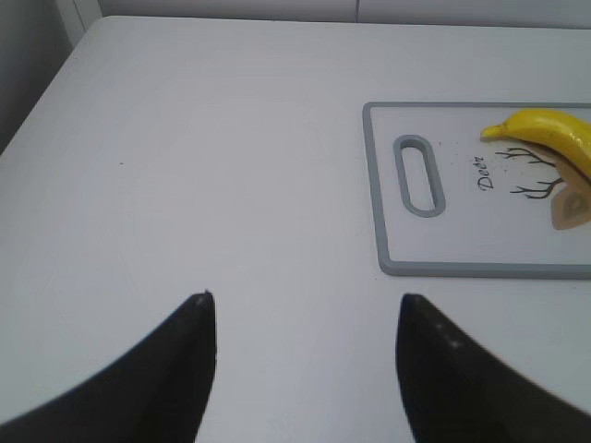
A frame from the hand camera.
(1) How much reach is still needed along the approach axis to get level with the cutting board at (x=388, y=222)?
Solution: 282 millimeters
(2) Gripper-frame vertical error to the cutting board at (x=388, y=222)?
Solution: 84 millimeters down
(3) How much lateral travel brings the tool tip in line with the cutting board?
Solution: 78 millimeters right
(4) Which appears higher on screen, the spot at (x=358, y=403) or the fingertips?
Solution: the fingertips
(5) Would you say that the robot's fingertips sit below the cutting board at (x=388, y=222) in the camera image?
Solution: yes
